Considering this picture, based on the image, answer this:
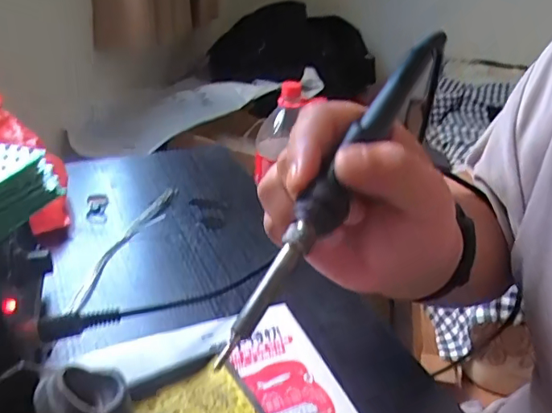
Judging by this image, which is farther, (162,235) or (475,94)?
(475,94)

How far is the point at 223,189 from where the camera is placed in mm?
544

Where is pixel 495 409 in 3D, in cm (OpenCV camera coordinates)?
(20.1, 18.6, 46.1)

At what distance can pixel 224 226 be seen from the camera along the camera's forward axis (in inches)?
19.27

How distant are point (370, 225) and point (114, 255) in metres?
0.260

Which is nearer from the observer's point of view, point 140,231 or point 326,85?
point 140,231

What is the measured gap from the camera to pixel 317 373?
12.75 inches

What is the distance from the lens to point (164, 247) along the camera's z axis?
0.455 metres

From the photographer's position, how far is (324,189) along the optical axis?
8.42 inches

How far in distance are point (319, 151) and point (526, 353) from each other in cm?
66.1

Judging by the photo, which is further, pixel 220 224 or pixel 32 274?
pixel 220 224

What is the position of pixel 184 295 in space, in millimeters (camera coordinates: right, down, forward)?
(-72, 70, 397)

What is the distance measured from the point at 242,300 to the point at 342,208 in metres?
0.188

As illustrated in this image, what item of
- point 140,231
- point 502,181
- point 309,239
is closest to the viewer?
point 309,239

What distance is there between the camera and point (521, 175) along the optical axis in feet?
1.139

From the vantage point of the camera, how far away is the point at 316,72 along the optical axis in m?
1.329

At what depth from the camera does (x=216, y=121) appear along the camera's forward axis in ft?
3.979

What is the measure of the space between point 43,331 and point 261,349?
0.137 meters

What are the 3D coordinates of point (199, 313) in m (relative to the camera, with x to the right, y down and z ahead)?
(-0.054, 0.076, 0.356)

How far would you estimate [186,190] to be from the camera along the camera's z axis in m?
0.539

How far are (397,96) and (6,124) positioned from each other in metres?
0.431

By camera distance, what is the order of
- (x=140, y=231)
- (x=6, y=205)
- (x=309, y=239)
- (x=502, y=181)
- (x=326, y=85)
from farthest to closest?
(x=326, y=85), (x=140, y=231), (x=502, y=181), (x=6, y=205), (x=309, y=239)

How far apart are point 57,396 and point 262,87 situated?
121.7 centimetres
